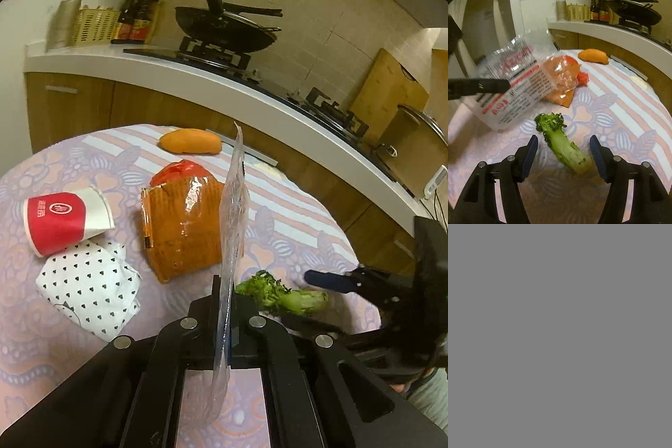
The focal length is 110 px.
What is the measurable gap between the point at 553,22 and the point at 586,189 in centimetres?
85.4

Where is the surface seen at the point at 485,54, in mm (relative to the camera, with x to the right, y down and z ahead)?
(-1480, -1117, 1462)

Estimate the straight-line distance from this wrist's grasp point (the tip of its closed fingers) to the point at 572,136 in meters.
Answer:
0.02

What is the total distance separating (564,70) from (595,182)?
16.8 cm

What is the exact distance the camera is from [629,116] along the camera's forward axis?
0.480 ft

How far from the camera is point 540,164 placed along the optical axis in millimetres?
124

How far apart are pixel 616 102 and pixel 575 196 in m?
0.16

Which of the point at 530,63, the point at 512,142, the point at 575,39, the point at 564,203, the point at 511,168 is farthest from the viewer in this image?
the point at 575,39

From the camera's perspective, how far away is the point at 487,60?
0.329 ft

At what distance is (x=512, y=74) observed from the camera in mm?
123

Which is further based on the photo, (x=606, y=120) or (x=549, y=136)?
(x=606, y=120)

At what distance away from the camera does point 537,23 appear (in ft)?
1.82

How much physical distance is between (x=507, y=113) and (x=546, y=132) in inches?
2.73

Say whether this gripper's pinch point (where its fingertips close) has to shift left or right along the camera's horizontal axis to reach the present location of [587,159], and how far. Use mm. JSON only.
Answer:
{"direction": "right", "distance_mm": 21}

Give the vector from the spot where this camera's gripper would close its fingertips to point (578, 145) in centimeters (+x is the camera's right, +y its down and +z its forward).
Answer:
(1.7, 0.8, 0.6)

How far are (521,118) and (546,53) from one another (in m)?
0.11

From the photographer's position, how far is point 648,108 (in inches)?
5.74

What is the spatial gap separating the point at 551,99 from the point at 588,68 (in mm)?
141

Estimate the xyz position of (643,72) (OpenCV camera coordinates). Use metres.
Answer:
(0.217, -0.103, 0.200)

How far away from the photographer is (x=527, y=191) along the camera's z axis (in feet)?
0.33

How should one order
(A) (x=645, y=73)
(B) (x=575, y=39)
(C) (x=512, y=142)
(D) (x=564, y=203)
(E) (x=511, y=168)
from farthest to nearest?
1. (B) (x=575, y=39)
2. (A) (x=645, y=73)
3. (C) (x=512, y=142)
4. (D) (x=564, y=203)
5. (E) (x=511, y=168)

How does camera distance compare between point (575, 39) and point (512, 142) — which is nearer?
point (512, 142)

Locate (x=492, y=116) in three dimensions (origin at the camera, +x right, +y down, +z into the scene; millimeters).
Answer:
(-100, 7, 136)

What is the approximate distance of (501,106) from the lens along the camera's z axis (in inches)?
5.32

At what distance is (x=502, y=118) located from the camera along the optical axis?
14.5cm

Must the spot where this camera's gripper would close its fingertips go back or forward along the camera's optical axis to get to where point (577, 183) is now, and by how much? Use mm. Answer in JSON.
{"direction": "back", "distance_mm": 27}

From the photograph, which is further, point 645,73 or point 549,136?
point 645,73
